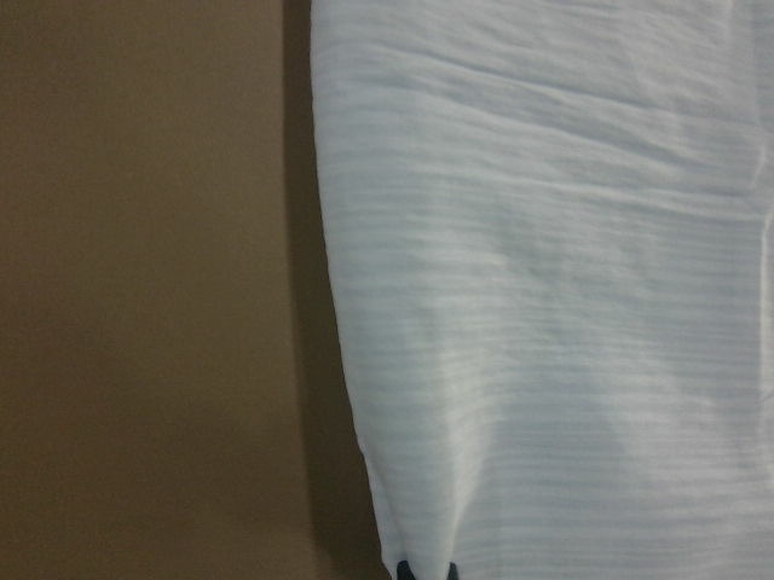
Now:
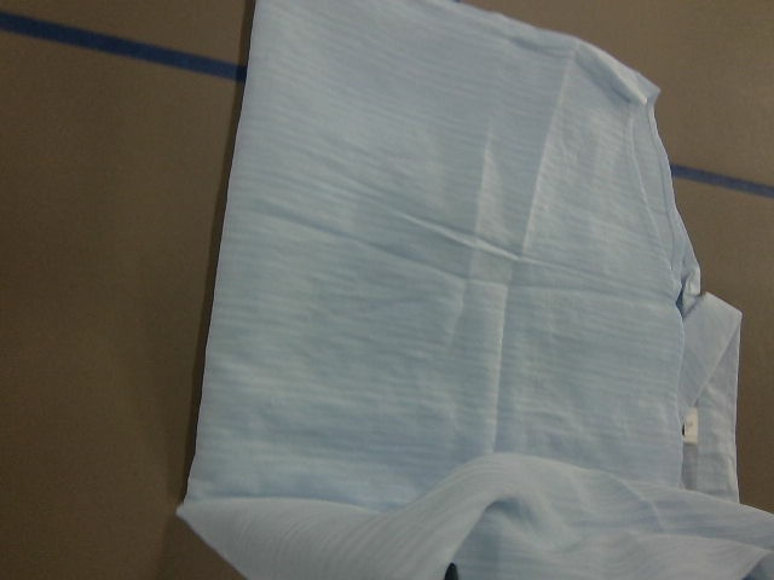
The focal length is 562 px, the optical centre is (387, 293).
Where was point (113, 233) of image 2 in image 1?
out of view
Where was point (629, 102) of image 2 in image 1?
out of view
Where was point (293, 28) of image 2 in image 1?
out of view
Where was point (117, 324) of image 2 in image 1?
out of view
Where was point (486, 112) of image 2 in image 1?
out of view
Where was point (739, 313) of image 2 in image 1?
out of view
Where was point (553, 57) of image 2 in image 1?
out of view
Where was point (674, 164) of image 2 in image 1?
out of view
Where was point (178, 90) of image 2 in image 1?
out of view
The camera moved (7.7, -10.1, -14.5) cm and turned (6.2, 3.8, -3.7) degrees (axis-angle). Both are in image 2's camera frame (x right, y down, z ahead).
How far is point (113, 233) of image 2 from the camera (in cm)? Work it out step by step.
Same point in image 1: out of view, so can't triangulate
Estimated depth ~ 29.9 cm
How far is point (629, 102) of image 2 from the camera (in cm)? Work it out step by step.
Same point in image 1: out of view, so can't triangulate
Estimated depth ~ 42.1 cm
